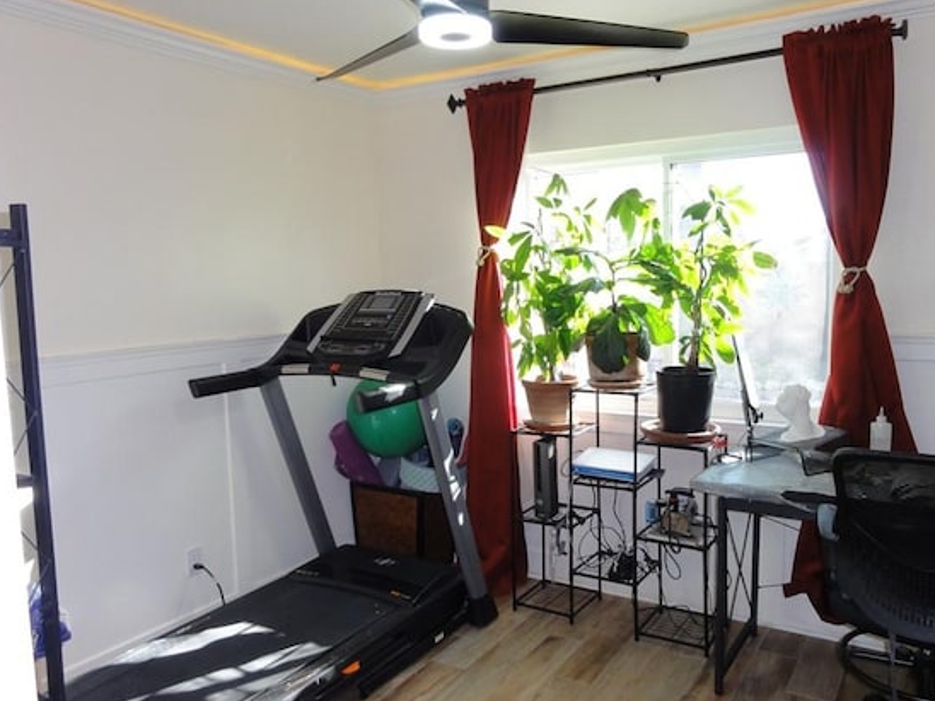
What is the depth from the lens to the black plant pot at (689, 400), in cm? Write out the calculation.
Edge pixels: (685, 365), (685, 434)
Actual span across the line of sight ~ 27.5 cm
Apparent span = 434 - 365 = 69 px
Focal length ~ 770 px
Depth = focal length * actual span / apparent span = 770 * 27.5 / 69 = 306.9 cm
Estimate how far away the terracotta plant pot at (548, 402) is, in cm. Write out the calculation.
Edge pixels: (522, 385), (574, 385)
Actual span across the line of sight ~ 23.5 cm
Apparent span = 574 - 522 = 52 px
Depth = focal length * actual span / apparent span = 770 * 23.5 / 52 = 348.0 cm
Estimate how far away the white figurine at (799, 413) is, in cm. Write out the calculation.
Edge pixels: (792, 384), (805, 440)
Actual span across the line of sight ~ 21.1 cm
Apparent span = sqrt((805 - 792)**2 + (440 - 384)**2) = 57 px
Depth = focal length * actual span / apparent span = 770 * 21.1 / 57 = 285.0 cm
